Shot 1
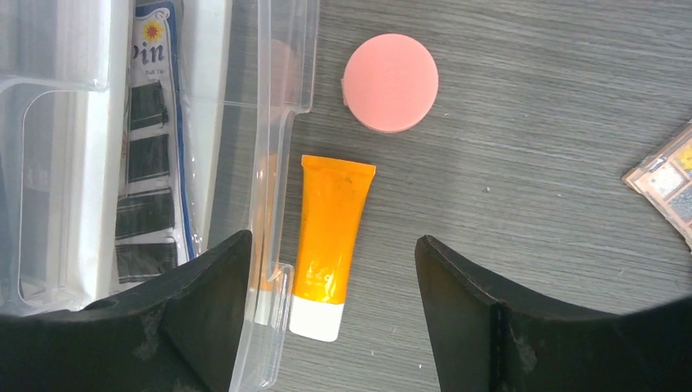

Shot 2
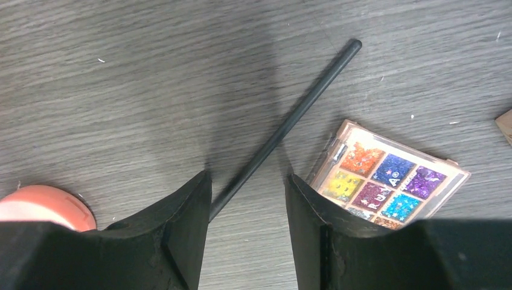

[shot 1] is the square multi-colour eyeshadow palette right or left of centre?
right
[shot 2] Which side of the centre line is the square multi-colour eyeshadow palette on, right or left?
right
